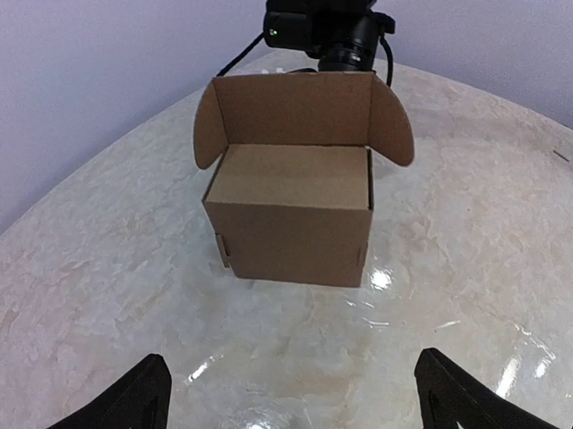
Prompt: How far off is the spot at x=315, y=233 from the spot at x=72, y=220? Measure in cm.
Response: roughly 34.8 cm

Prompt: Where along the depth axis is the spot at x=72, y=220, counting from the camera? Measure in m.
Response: roughly 0.365 m

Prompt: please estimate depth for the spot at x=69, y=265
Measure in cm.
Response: roughly 31.2 cm

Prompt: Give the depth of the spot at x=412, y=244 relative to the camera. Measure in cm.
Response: roughly 28.3 cm

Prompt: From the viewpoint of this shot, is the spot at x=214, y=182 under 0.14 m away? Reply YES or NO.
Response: NO

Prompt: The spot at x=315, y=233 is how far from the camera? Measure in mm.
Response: roughly 214 mm

